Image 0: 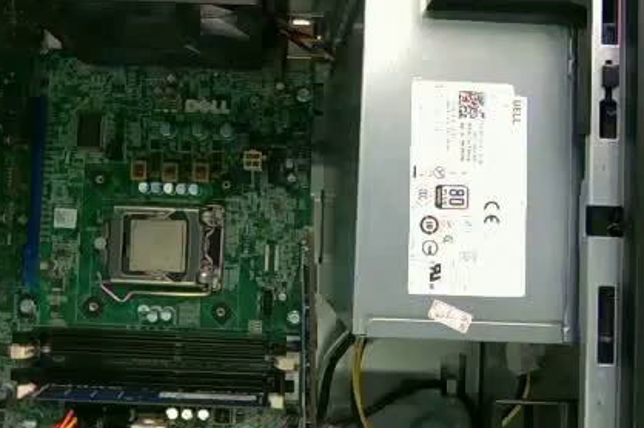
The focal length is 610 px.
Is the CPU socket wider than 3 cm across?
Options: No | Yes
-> Yes
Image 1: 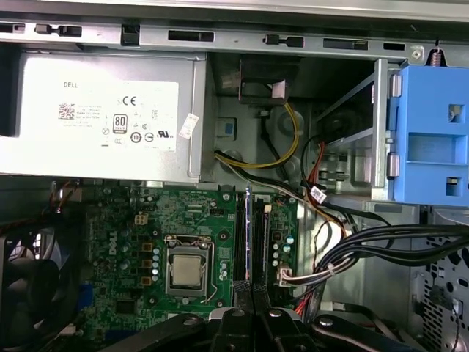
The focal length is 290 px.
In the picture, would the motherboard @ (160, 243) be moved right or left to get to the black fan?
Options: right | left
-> left
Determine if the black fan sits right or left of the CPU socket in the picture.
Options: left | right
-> left
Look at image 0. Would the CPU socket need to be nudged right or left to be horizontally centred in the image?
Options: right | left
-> right
